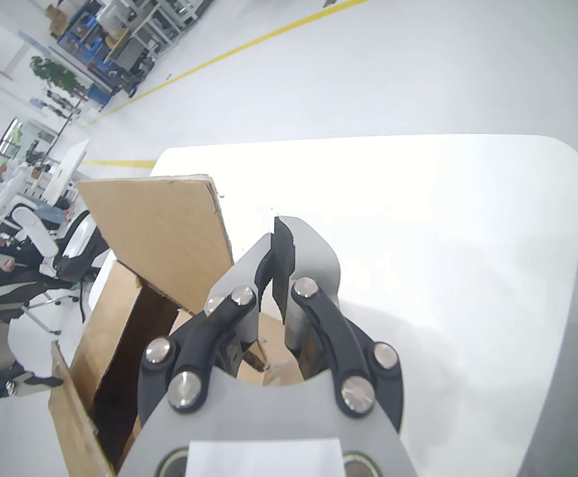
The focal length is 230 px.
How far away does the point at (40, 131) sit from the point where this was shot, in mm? 4433 millimetres
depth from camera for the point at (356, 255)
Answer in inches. 12.1 inches
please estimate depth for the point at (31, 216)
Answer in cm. 169.0 centimetres
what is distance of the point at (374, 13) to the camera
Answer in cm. 137.3 centimetres
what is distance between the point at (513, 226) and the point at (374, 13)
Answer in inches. 73.2 inches
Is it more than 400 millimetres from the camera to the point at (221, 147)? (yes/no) Yes
